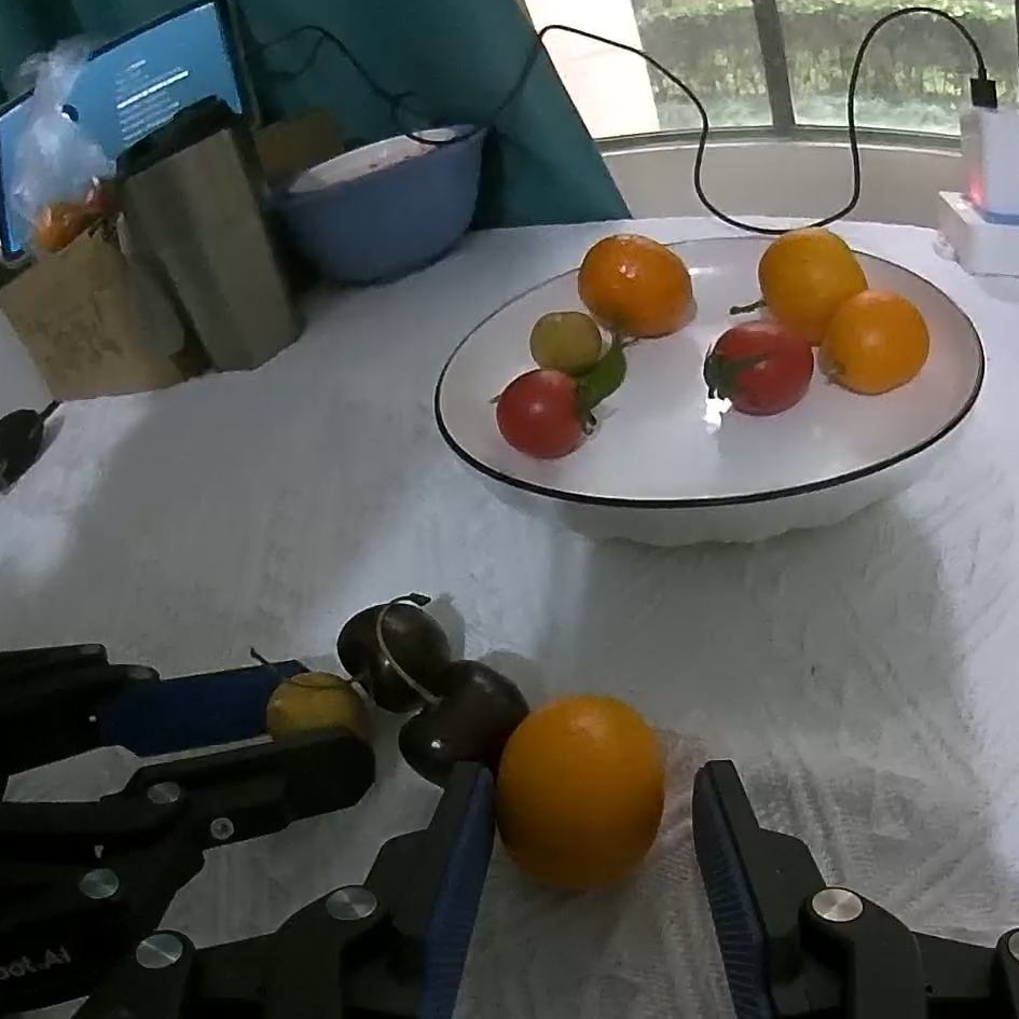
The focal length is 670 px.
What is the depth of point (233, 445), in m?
0.28
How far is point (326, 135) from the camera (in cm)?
40.0
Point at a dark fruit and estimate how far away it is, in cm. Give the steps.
Pixel: (474, 715)
Opposite edges: (424, 777), (504, 677)
Size in pixels = √((504 - 424)² + (777 - 677)²) = 128 px
Physical size ≈ 2.7 cm
Depth = focal length × physical size / size in pixels = 670 × 2.7 / 128 = 14.1 cm
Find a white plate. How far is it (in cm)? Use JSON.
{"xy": [672, 466], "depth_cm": 19.4}
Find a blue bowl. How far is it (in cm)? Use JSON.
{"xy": [385, 208], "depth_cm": 33.5}
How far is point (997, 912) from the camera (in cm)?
9.8
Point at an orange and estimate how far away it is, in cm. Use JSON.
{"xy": [582, 768], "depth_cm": 11.0}
